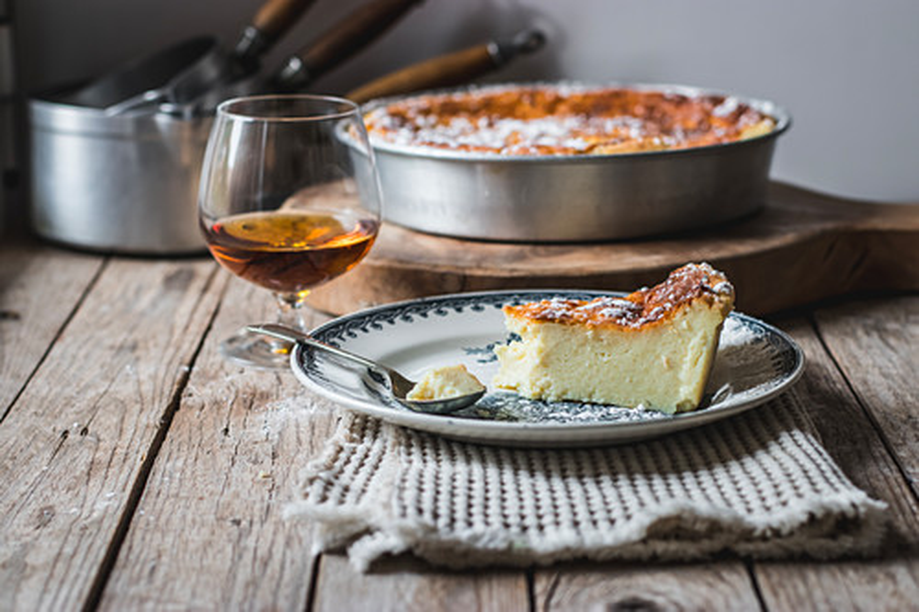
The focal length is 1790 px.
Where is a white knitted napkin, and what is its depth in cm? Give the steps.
Position in the image: (587, 495)
Endpoints: (300, 495), (884, 506)
Apparent size = sqrt((884 - 300)^2 + (506 - 495)^2) = 584 px
Actual size: about 22.0 cm
Depth = focal length * actual size / apparent size = 1790 * 22.0 / 584 = 67.4 cm
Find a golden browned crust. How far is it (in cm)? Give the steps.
Position in the image: (563, 122)
Endpoints: (364, 118), (772, 122)
Apparent size = sqrt((772 - 364)^2 + (122 - 118)^2) = 408 px
Actual size: about 24.1 cm
Depth = focal length * actual size / apparent size = 1790 * 24.1 / 408 = 105.7 cm
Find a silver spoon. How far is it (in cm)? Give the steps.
Position in the image: (375, 368)
Endpoints: (249, 326), (471, 405)
Apparent size = sqrt((471 - 249)^2 + (405 - 326)^2) = 236 px
Actual size: about 10.0 cm
Depth = focal length * actual size / apparent size = 1790 * 10.0 / 236 = 75.8 cm
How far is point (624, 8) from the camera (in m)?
1.199
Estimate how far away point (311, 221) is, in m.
0.857
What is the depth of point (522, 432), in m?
0.686
